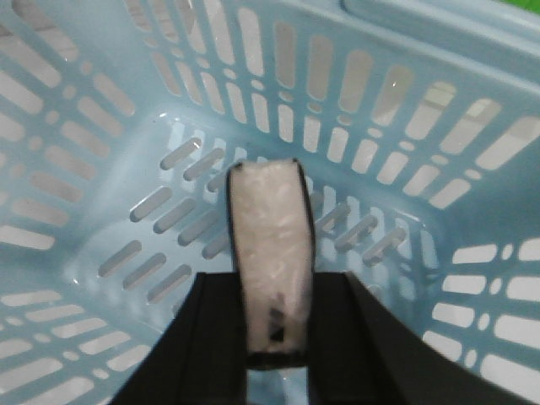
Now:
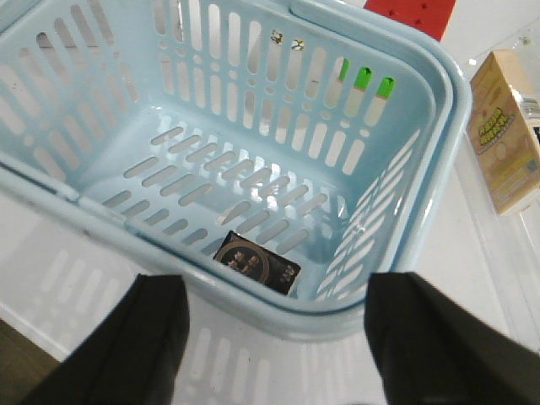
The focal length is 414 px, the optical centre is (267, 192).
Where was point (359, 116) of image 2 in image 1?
[466, 155]
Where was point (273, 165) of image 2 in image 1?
[326, 189]
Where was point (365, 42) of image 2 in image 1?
[497, 61]
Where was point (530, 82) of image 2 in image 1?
out of view
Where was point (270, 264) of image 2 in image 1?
hidden
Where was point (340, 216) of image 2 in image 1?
[426, 264]
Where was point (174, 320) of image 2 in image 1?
on the gripper
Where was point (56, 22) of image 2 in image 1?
out of view
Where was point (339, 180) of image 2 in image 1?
[424, 210]
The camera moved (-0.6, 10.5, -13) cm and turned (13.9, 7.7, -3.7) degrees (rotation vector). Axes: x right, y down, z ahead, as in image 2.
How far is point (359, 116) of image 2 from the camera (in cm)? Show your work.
In image 1: (466, 155)
Lens distortion: small
Without the rotation = (466, 155) rotated by (-13.9, -7.7, 3.7) degrees = (402, 266)
Parallax in y = 266 - 116 = 150 px
Pixels from centre = 266 - 192 = 74 px
Depth = (focal length * move down - pixels from centre * move ahead) / parallax = (414 * 10.5 - 74 * (-13)) / 150 = (4347 - (-962)) / 150 = 5309 / 150 = 35.4 cm
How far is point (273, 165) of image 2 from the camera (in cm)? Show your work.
In image 1: (326, 189)
Lens distortion: small
Without the rotation = (326, 189) rotated by (-13.9, -7.7, 3.7) degrees = (267, 293)
Parallax in y = 293 - 165 = 128 px
Pixels from centre = 293 - 192 = 101 px
Depth = (focal length * move down - pixels from centre * move ahead) / parallax = (414 * 10.5 - 101 * (-13)) / 128 = (4347 - (-1313)) / 128 = 5660 / 128 = 44.2 cm
